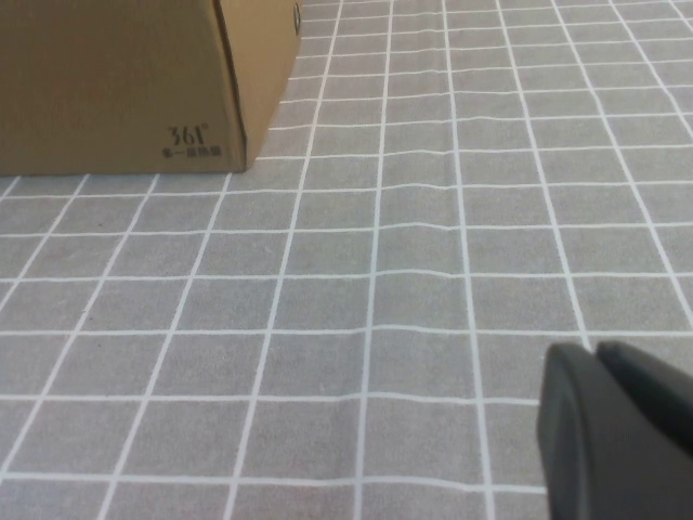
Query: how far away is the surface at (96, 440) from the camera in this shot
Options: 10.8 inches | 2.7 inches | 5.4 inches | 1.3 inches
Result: 10.8 inches
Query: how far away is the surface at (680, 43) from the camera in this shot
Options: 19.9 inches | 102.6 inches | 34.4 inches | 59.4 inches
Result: 19.9 inches
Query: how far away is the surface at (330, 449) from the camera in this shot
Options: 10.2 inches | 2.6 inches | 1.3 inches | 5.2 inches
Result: 10.2 inches
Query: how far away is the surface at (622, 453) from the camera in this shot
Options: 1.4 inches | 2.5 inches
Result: 2.5 inches
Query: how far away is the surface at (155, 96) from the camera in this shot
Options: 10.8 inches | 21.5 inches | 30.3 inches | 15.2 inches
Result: 15.2 inches
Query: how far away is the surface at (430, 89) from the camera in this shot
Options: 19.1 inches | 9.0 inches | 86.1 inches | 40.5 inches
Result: 19.1 inches
